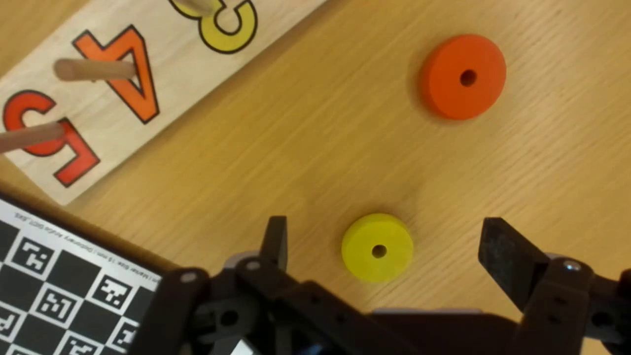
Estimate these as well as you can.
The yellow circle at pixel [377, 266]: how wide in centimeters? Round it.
Somewhere near 4 centimeters.
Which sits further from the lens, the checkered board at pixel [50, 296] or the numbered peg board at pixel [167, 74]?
The checkered board, by depth.
